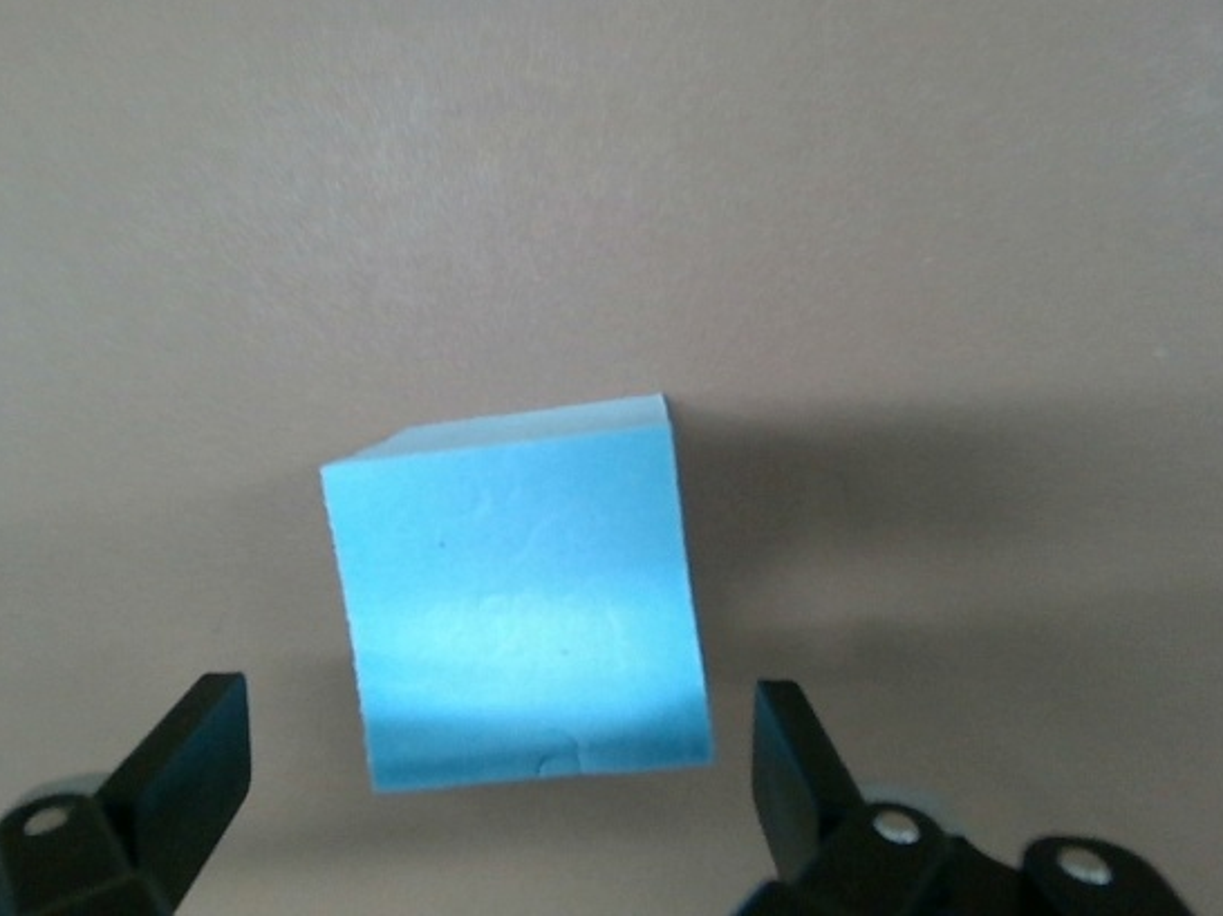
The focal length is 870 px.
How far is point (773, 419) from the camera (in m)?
0.200
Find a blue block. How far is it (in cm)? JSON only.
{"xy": [511, 545], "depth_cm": 13.6}
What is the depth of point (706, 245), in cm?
19.8
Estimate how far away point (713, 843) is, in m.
0.207
